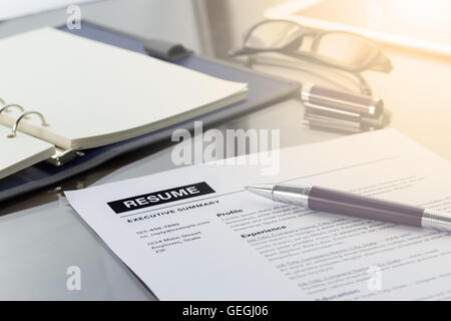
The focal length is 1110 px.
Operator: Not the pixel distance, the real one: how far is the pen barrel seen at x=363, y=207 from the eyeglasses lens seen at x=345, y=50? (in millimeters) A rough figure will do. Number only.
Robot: 243
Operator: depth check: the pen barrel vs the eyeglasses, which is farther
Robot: eyeglasses
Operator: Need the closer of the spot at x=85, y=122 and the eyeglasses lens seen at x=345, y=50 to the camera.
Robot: spot at x=85, y=122
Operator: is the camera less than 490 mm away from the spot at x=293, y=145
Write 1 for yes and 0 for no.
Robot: 0
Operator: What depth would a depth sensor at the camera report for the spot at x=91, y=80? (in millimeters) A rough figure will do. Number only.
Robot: 806
